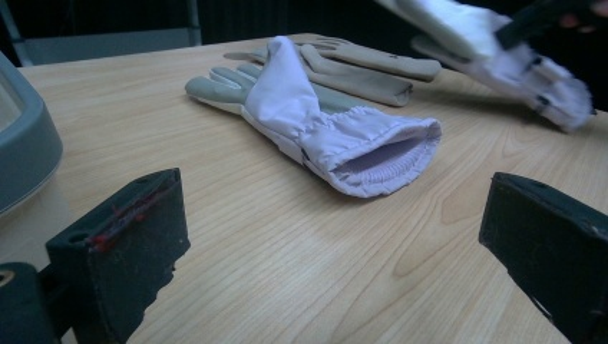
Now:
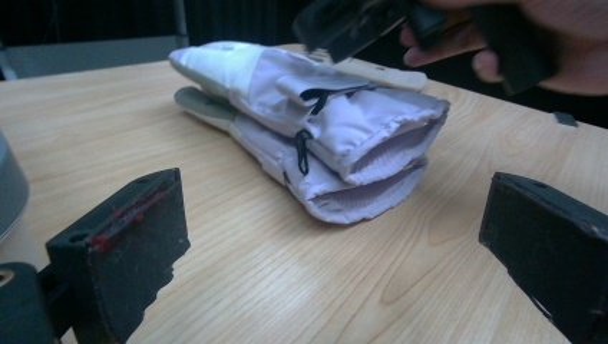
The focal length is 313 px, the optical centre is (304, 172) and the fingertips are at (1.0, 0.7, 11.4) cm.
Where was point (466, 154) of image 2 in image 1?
[480, 139]
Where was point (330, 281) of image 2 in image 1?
[343, 254]
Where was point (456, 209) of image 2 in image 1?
[469, 191]
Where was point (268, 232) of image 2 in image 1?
[284, 208]
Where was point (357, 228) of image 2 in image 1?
[373, 204]
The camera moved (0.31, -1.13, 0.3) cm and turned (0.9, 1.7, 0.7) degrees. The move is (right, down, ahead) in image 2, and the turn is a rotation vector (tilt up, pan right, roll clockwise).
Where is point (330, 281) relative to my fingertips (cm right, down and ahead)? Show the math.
Match in image 1: (343, 254)
Lens distortion: small
Corrected for the turn = (343, 254) rotated by (-0.9, -1.7, -0.7) degrees = (335, 259)
Parallax in y = 259 - 281 = -22 px
Pixels from centre = 259 - 172 = 87 px
Depth = (focal length * move down - pixels from centre * move ahead) / parallax = (313 * (-1.13) - 87 * 0.3) / (-22) = (-353.69 - 26.1) / (-22) = -379.79 / (-22) = 17.3 cm
Right of the camera = (x - centre x) * depth / focal length = (330 - 304) * 17.3 / 313 = 1.4 cm
Down from the camera = (y - centre y) * depth / focal length = (281 - 172) * 17.3 / 313 = 6.0 cm
From the fingertips = (right, down, depth) - fingertips = (1.4, 6.0, 17.3) - (1.0, 0.7, 11.4) = (0.4, 5.3, 5.9) cm
Is that point where the fingertips would close? no
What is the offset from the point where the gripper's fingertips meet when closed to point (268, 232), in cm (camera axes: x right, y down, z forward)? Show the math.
Match in image 1: (284, 208)
Lens distortion: small
Corrected for the turn = (284, 208) rotated by (-0.9, -1.7, -0.7) degrees = (275, 213)
Parallax in y = 213 - 232 = -19 px
Pixels from centre = 213 - 172 = 41 px
Depth = (focal length * move down - pixels from centre * move ahead) / parallax = (313 * (-1.13) - 41 * 0.3) / (-19) = (-353.69 - 12.3) / (-19) = -365.99 / (-19) = 19.3 cm
Right of the camera = (x - centre x) * depth / focal length = (268 - 304) * 19.3 / 313 = -2.2 cm
Down from the camera = (y - centre y) * depth / focal length = (232 - 172) * 19.3 / 313 = 3.7 cm
From the fingertips = (right, down, depth) - fingertips = (-2.2, 3.7, 19.3) - (1.0, 0.7, 11.4) = (-3.2, 3.0, 7.9) cm
Is that point where the fingertips would close? no
